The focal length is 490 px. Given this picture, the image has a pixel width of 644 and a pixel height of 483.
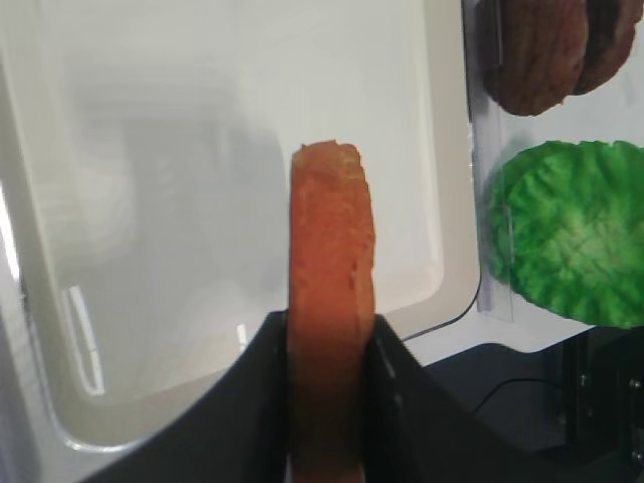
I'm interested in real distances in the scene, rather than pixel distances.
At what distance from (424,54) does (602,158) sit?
12.2 cm

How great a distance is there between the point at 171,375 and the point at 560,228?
251 millimetres

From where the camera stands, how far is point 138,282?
0.827 feet

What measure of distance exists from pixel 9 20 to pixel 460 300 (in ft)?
0.956

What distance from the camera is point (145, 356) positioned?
0.844 ft

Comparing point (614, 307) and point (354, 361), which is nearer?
point (354, 361)

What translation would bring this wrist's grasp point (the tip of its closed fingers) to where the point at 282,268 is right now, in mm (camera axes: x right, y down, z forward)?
(-25, 0, 164)

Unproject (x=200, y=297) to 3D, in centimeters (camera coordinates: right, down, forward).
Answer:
(-6.6, 4.2, 26.7)

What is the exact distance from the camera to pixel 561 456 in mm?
417

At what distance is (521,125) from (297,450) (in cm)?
31.8

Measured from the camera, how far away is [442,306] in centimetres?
33.0

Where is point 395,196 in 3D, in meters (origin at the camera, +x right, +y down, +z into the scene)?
(0.046, -0.014, 0.314)

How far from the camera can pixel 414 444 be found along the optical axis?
6.6 centimetres

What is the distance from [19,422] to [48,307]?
0.180ft

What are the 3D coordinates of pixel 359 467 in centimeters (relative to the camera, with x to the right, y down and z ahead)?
(0.7, 4.8, 9.6)

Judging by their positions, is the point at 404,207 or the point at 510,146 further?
the point at 510,146

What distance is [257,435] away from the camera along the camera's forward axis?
0.070m

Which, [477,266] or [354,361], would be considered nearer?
[354,361]

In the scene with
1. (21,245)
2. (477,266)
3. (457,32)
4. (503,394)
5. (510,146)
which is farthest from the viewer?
(503,394)

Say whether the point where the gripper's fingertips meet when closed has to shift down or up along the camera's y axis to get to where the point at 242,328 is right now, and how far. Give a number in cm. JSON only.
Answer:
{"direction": "down", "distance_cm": 3.4}

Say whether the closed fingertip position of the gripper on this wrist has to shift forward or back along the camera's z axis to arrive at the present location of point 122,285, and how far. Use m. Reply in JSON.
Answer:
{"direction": "forward", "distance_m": 0.128}

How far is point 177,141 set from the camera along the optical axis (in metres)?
0.253

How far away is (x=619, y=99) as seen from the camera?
1.274 ft

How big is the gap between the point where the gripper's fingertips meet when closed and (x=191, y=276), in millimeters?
159

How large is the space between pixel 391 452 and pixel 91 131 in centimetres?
21.8

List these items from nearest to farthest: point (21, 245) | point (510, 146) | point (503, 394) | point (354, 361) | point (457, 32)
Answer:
point (354, 361) → point (21, 245) → point (457, 32) → point (510, 146) → point (503, 394)

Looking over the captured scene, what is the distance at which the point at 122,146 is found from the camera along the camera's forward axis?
0.797 ft
